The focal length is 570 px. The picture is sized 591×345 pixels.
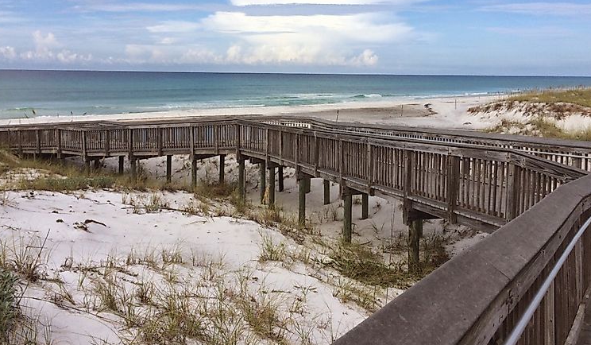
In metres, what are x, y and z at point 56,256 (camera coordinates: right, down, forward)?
(-2.91, 1.02, 6.94)

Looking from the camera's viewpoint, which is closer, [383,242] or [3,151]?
[383,242]

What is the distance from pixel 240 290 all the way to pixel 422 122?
33.2 metres

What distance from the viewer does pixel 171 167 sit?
25.3 m

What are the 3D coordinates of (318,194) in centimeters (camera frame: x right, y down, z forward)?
(81, 76, 1966)

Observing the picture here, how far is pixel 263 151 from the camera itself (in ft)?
60.0

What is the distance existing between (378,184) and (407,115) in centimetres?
3653

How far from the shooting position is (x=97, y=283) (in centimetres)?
608

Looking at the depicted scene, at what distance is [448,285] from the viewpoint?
175cm

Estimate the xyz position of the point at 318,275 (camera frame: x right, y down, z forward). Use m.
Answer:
(0.34, 1.51, 8.31)

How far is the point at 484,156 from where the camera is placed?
8.63m

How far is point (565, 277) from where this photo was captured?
374 centimetres

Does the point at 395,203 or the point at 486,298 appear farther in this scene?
the point at 395,203

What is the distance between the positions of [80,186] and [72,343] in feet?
28.7

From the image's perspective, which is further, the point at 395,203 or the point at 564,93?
the point at 564,93

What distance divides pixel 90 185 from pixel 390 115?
36.9 m

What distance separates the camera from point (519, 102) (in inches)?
1252

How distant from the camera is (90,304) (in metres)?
5.50

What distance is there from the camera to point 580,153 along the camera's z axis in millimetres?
11577

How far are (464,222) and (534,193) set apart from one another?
200cm

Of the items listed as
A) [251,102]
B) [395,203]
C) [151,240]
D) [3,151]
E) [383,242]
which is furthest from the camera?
[251,102]

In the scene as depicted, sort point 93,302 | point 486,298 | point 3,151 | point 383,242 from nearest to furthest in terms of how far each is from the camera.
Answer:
point 486,298 → point 93,302 → point 383,242 → point 3,151

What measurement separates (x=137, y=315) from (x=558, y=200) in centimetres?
380
